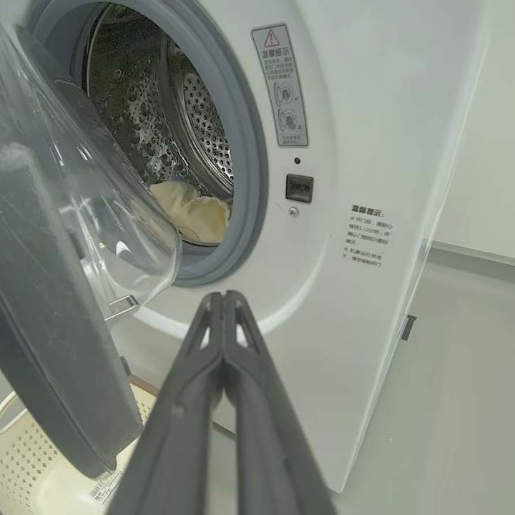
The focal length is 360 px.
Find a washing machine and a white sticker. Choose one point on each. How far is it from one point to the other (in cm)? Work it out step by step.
Washing machine: pixel (279, 106), depth ≈ 26.1 cm
White sticker: pixel (270, 36), depth ≈ 23.8 cm
Offset in the image plane ≈ 3.9 cm
Depth offset = 26.1 - 23.8 = 2.3 cm
Total distance = √(offset in the image plane² + depth offset²) = √(3.9² + 2.3²) = 4.5 cm
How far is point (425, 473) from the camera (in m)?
0.541
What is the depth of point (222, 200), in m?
0.551
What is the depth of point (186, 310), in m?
0.480
